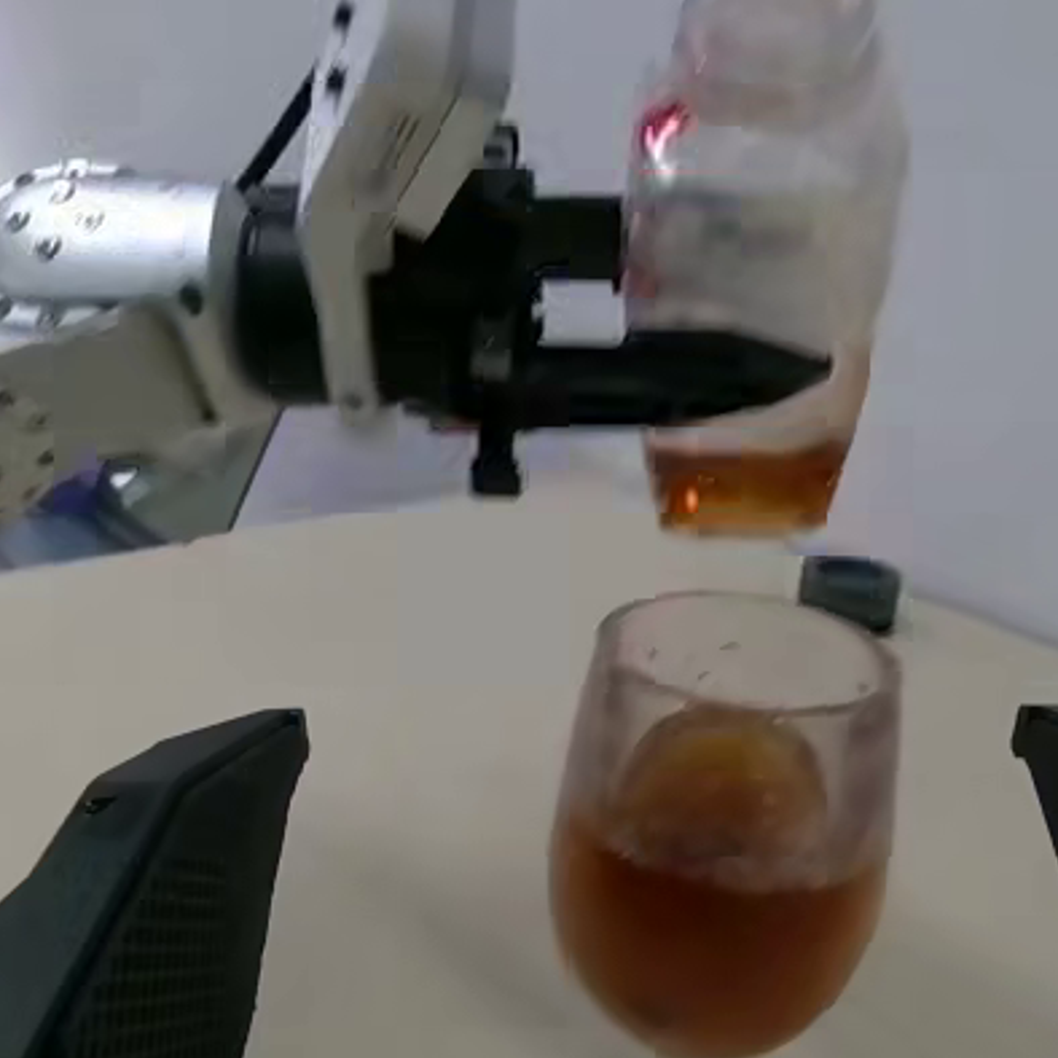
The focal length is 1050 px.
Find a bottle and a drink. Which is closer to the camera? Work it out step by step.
Bottle: at (769, 165), depth ~ 22.0 cm
Drink: at (715, 925), depth ~ 19.6 cm
Compare the depths: 19.6 < 22.0
Closer: drink
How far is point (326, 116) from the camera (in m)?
0.21
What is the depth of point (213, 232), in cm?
24.3
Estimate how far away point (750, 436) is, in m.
0.26
